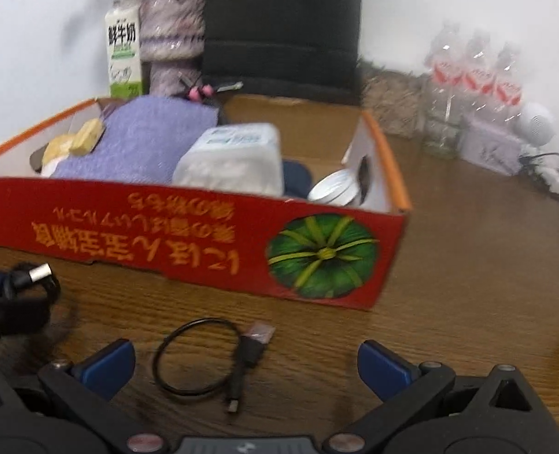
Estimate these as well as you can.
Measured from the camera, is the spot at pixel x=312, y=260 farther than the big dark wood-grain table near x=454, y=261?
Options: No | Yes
No
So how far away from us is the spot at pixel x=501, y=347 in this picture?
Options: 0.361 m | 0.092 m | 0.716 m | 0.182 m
0.182 m
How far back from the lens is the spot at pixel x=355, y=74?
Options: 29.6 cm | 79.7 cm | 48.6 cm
48.6 cm
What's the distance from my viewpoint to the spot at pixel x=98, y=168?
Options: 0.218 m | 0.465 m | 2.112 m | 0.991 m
0.218 m
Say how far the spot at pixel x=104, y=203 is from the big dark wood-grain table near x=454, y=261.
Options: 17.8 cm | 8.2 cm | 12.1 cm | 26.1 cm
26.1 cm
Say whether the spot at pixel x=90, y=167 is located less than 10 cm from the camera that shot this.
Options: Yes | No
No
